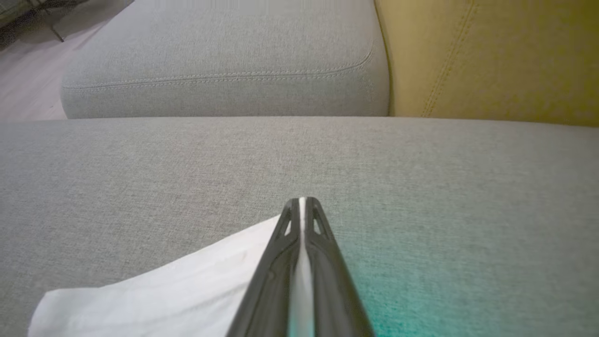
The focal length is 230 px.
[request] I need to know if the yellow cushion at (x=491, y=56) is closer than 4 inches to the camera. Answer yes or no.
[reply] No.
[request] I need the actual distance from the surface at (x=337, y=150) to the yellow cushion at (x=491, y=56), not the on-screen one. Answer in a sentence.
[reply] The distance from the surface at (x=337, y=150) to the yellow cushion at (x=491, y=56) is 7.5 inches.
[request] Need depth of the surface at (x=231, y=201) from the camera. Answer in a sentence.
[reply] From the lens, the surface at (x=231, y=201) is about 5.5 inches away.
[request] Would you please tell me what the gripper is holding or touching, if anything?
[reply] A piece of white fabric.
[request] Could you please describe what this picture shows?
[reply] A dark two-fingered gripper is at a piece of white fabric lying on a grey upholstered surface, with a grey cushion and a yellow cushion behind it.
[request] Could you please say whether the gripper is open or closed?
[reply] Nearly closed.
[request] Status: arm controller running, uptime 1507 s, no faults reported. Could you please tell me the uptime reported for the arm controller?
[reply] The arm controller's uptime is 1507 s.
